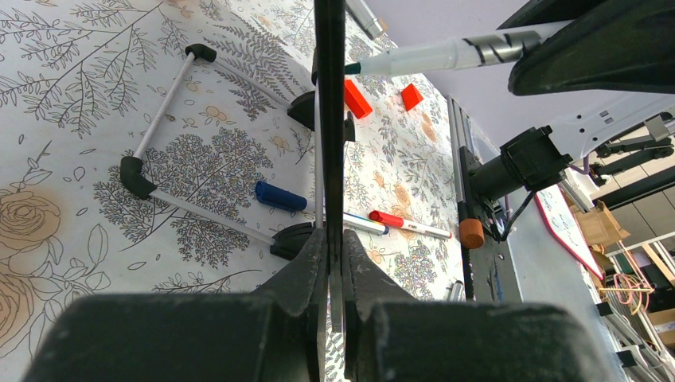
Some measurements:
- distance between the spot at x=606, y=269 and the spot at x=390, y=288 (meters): 4.546
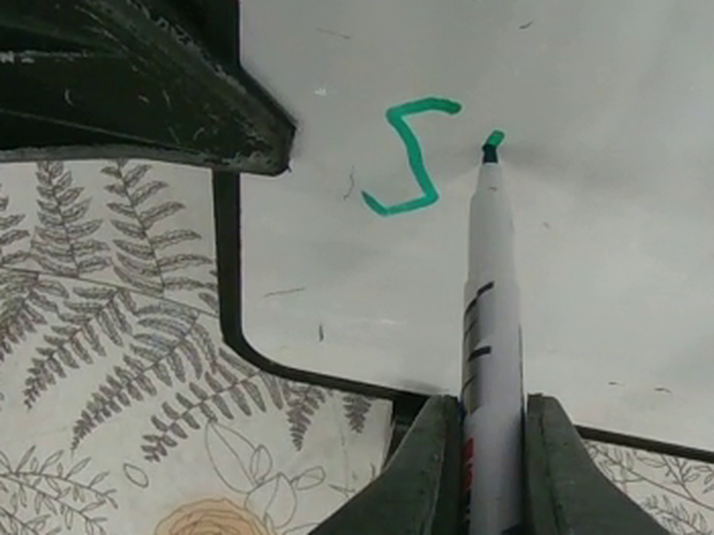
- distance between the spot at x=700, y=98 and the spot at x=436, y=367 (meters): 0.112
